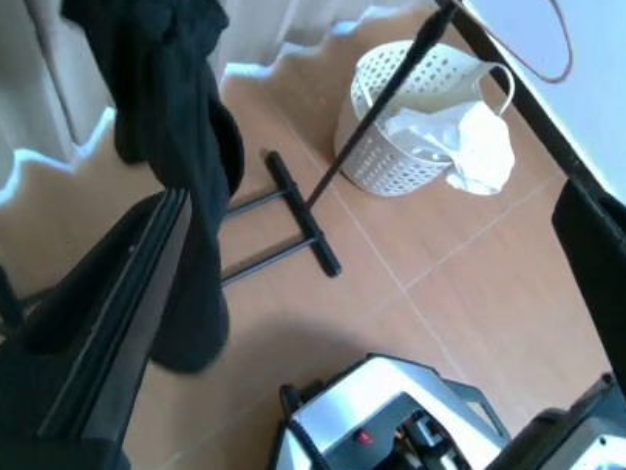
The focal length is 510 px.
<question>The point at column 223, row 56 and the point at column 3, row 84: distance in m?</question>
<answer>Roughly 0.57 meters.</answer>
<question>The point at column 313, row 127 and the point at column 377, row 221: distance in m?</question>
<answer>Roughly 0.39 meters.</answer>
<question>The point at column 87, row 79 and the point at column 486, row 147: distance in m?</question>
<answer>Roughly 1.03 meters.</answer>
<question>Guess how far the point at column 87, row 79 is from the lens. Answer in m.</question>
<answer>Looks like 1.25 meters.</answer>
